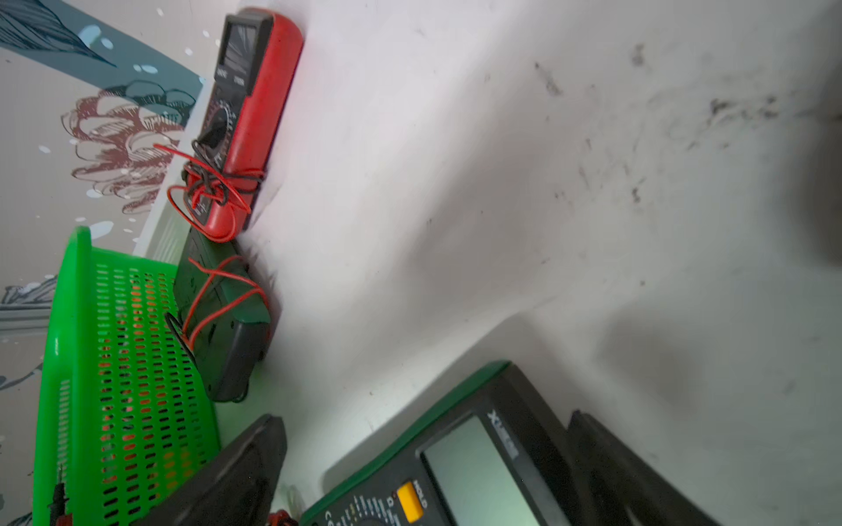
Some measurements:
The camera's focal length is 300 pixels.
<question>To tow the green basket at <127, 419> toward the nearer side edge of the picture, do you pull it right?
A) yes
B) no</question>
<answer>B</answer>
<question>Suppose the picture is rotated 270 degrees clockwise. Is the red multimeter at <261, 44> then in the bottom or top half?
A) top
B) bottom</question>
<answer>B</answer>
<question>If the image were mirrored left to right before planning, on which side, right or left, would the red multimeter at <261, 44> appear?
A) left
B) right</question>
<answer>B</answer>
